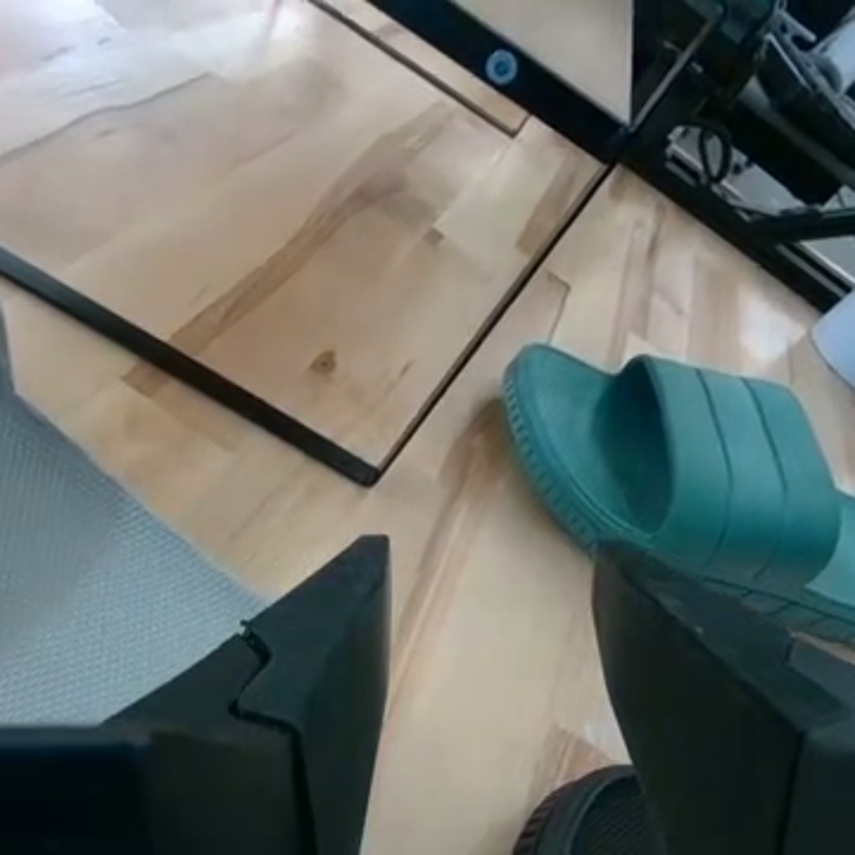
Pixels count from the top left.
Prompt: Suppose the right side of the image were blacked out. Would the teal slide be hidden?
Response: yes

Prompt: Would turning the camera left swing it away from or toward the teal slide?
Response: away from

